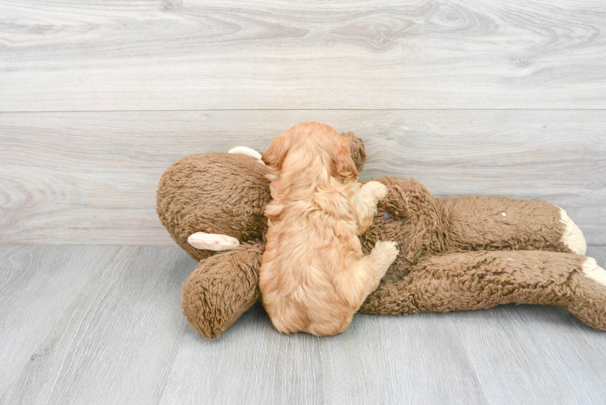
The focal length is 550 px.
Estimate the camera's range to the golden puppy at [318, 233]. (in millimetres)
The golden puppy at [318, 233] sits about 639mm away.
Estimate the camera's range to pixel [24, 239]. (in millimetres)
Pixel [24, 239] sits about 899mm away.
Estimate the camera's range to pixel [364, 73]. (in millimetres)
Pixel [364, 73] sits about 759mm away.
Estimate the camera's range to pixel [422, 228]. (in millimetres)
Pixel [422, 228] sits about 710mm away.
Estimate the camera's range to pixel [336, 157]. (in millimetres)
Pixel [336, 157] sits about 655mm away.
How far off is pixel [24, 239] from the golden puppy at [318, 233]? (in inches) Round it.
Roughly 21in in a straight line.
